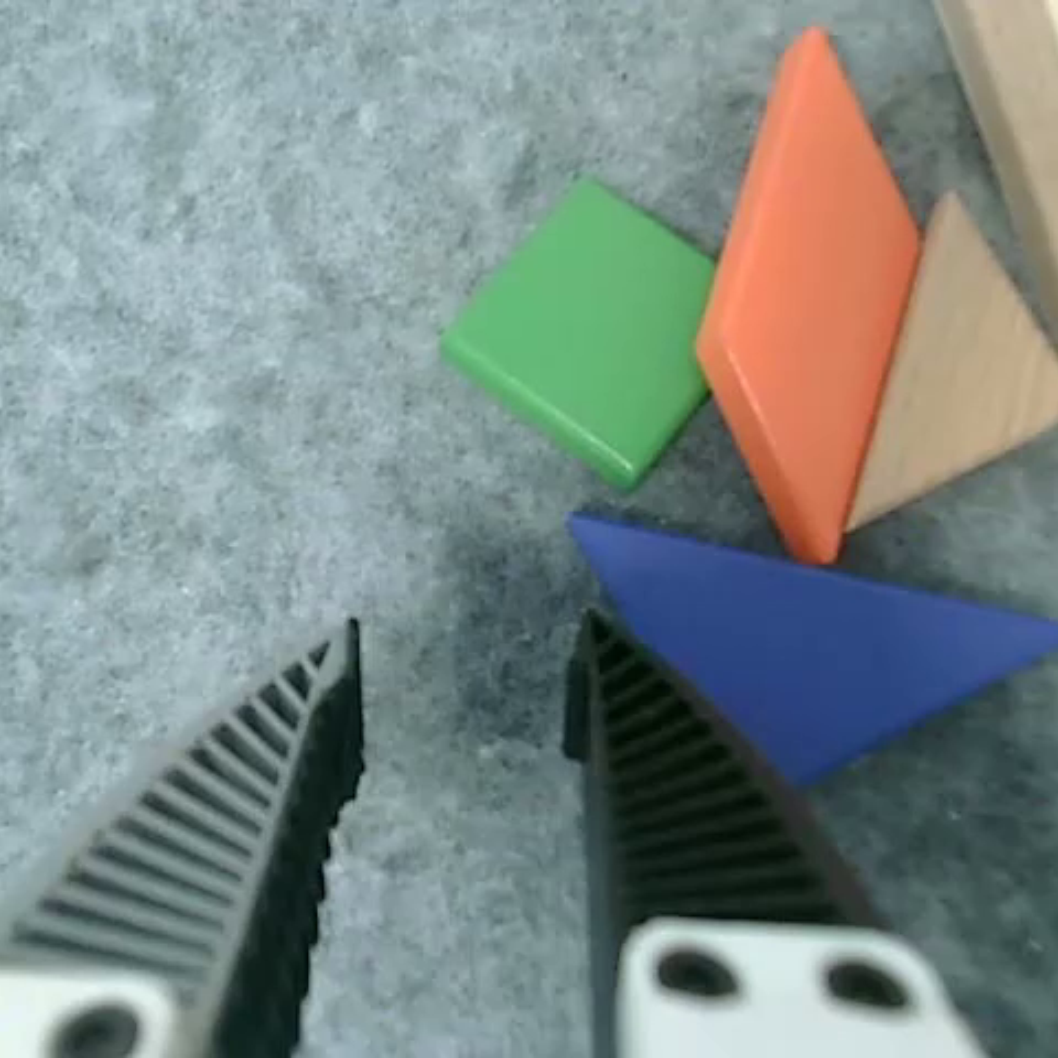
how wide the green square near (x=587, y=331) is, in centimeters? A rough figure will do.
3 cm
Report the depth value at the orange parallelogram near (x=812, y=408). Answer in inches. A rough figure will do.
5 in
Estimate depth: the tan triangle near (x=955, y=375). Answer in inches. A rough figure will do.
5 in
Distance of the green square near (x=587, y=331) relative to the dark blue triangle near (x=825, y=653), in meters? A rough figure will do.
0.05 m
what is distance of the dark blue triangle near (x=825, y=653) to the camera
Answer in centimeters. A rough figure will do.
12 cm
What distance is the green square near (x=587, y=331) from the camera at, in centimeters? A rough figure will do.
13 cm
